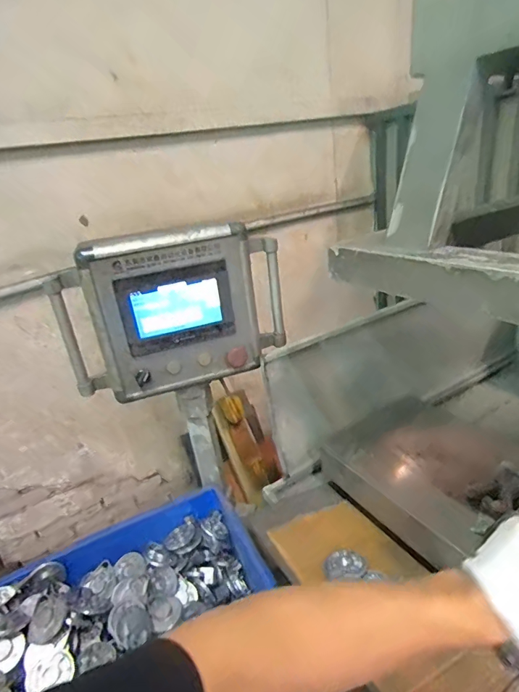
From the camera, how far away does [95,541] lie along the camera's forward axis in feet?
2.645

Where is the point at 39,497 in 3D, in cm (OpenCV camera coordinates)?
(-79.5, 54.8, 149.3)

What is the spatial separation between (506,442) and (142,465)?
1290mm

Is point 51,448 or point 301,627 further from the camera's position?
point 51,448

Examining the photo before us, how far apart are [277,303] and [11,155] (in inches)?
31.37

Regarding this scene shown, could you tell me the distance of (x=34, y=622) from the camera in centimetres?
65.6

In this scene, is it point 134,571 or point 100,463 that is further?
point 100,463

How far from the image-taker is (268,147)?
1614 millimetres

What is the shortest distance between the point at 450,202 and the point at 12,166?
1109 mm

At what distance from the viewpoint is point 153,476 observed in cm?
171.3

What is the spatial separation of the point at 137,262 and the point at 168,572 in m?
0.590

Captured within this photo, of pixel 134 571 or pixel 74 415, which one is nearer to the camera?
pixel 134 571

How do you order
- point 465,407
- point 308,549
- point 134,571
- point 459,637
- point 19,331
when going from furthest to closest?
point 19,331 > point 465,407 > point 134,571 > point 308,549 > point 459,637

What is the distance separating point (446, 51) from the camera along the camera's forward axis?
1.172ft

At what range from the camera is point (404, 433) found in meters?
0.736

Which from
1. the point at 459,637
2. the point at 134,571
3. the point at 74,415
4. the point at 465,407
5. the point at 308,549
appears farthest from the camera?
the point at 74,415

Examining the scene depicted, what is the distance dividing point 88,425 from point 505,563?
4.643 ft

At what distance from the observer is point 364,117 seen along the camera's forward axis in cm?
172.3

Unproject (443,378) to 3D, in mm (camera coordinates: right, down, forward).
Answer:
(457, 80, 1024)

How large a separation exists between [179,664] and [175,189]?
143.6 centimetres

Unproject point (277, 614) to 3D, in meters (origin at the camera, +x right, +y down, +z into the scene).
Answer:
(0.014, 0.216, 0.333)

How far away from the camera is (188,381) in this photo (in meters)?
0.813

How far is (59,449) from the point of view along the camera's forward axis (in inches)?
57.61
